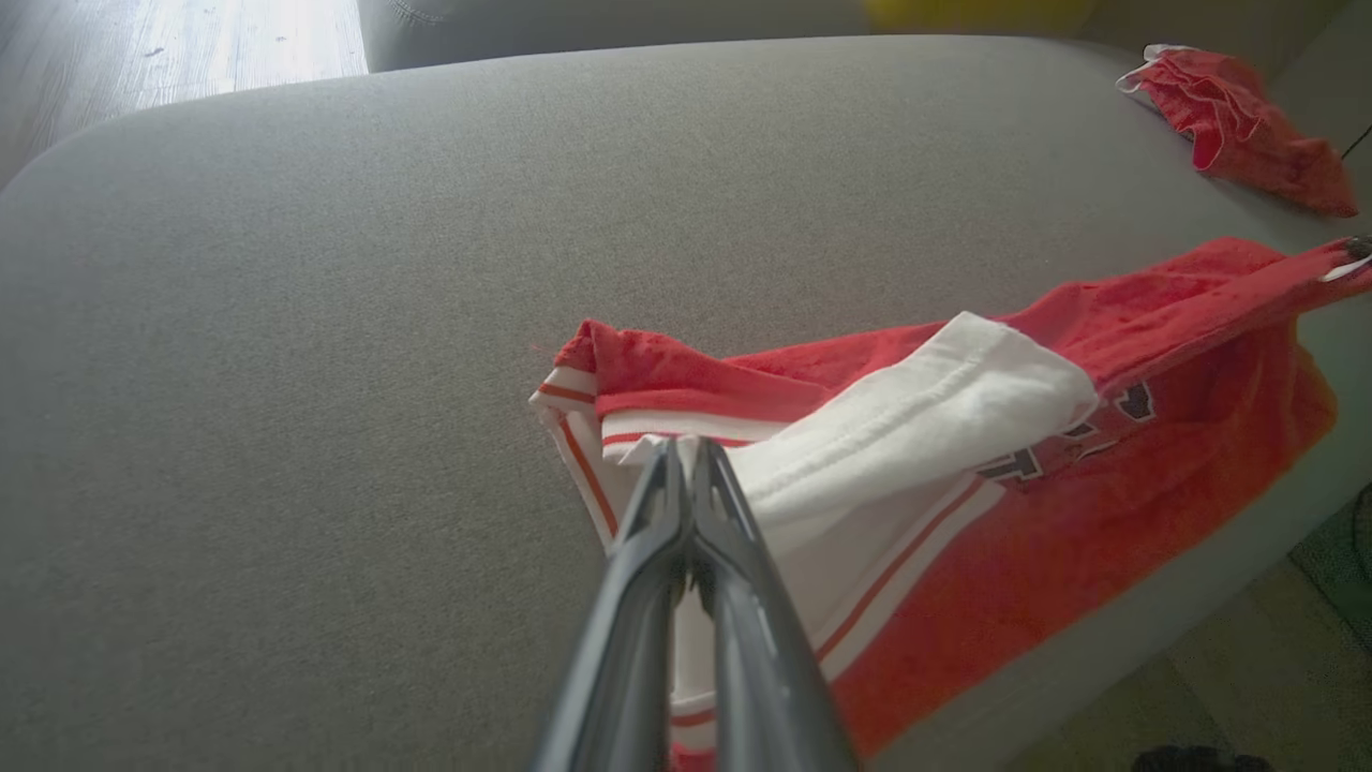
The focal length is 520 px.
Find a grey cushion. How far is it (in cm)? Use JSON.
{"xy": [421, 33], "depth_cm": 48.9}
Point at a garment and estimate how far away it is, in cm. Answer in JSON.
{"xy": [1117, 489], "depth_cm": 23.0}
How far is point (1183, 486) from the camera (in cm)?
23.5
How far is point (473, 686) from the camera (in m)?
0.164
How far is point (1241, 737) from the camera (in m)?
0.540
